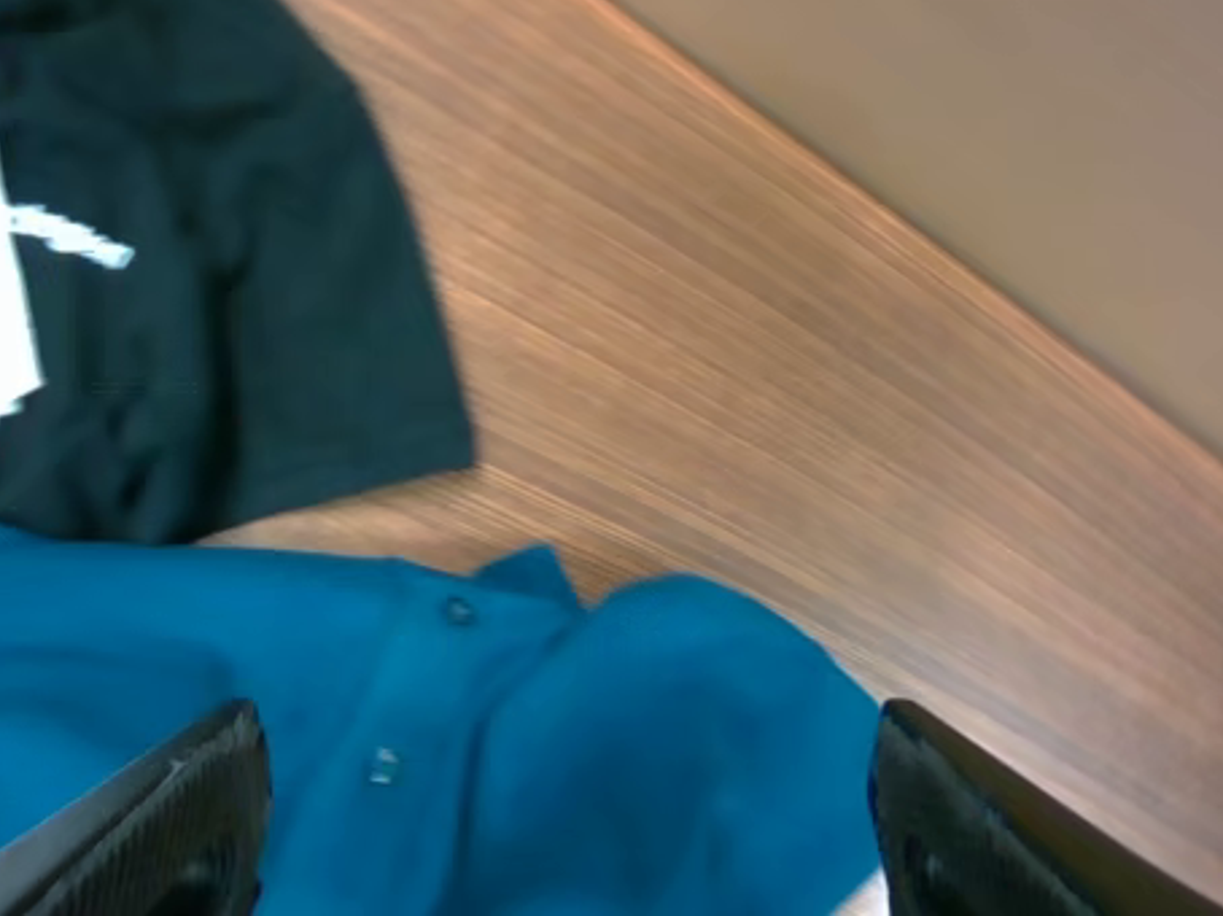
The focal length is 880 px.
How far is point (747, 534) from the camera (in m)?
0.419
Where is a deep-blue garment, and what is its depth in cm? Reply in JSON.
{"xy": [626, 739], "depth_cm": 31.7}
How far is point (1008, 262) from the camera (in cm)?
49.2
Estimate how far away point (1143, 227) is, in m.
0.425
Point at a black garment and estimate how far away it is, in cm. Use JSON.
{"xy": [249, 394], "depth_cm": 34.1}
